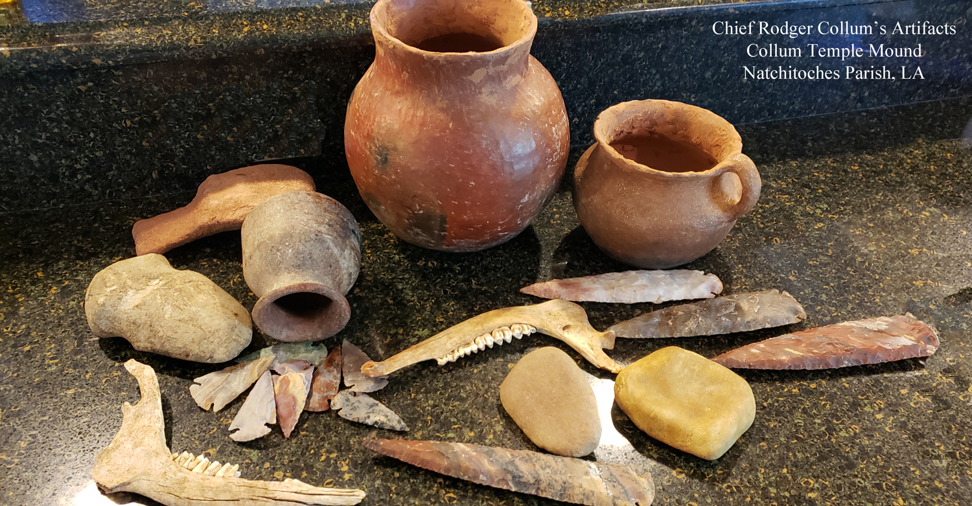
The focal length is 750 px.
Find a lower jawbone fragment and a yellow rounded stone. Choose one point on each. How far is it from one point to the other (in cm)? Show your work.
Lower jawbone fragment: pixel (173, 473), depth ≈ 51.0 cm
Yellow rounded stone: pixel (686, 401), depth ≈ 54.7 cm
Offset in the image plane ≈ 36.2 cm
Depth offset = 54.7 − 51.0 = 3.7 cm
Distance = √(offset in the image plane² + depth offset²) = √(36.2² + 3.7²) = 36.4 cm
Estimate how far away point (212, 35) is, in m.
0.660
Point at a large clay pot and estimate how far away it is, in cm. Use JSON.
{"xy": [663, 195], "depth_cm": 60.3}
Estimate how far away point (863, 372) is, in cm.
60.4
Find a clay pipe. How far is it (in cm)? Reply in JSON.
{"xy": [217, 207], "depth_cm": 68.3}
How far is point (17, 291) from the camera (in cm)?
64.5
